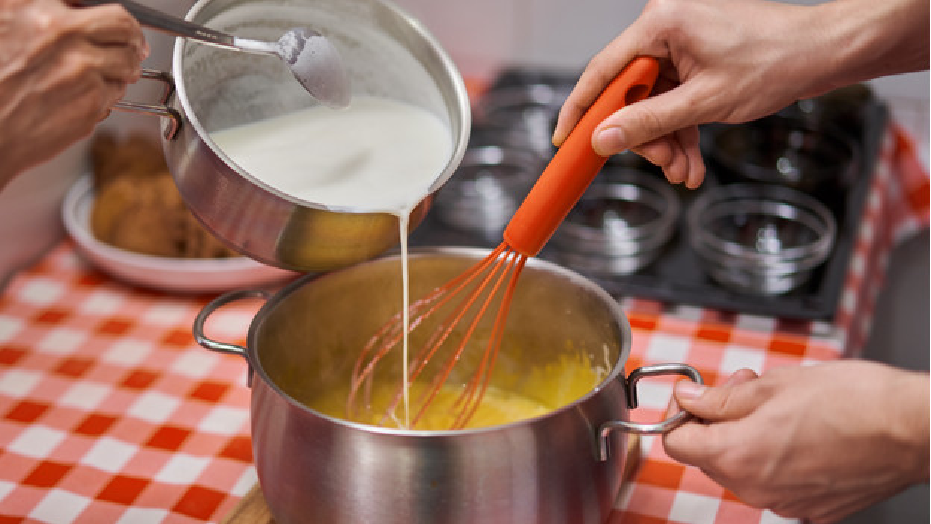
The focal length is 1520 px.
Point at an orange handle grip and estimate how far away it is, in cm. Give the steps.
Pixel: (575, 161)
Edge pixels: (516, 250), (648, 57)
Span in pixels = √((648 − 516)² + (250 − 57)²) = 234 px
Real span ≈ 12.3 cm
Distance from the camera = focal length × real span ÷ span in pixels = 1520 × 12.3 ÷ 234 = 79.9 cm
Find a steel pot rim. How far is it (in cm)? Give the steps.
Pixel: (467, 432)
Edge pixels: (246, 351), (628, 342)
Span in pixels = √((628 − 246)² + (351 − 342)²) = 382 px
Real span ≈ 19.1 cm
Distance from the camera = focal length × real span ÷ span in pixels = 1520 × 19.1 ÷ 382 = 76.0 cm
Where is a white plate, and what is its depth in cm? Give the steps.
Pixel: (157, 264)
Edge pixels: (61, 217), (291, 276)
Span in pixels = √((291 − 61)² + (276 − 217)²) = 237 px
Real span ≈ 16.3 cm
Distance from the camera = focal length × real span ÷ span in pixels = 1520 × 16.3 ÷ 237 = 104.5 cm
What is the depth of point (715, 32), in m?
0.84
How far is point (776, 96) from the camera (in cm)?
85.2
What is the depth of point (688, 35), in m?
0.84
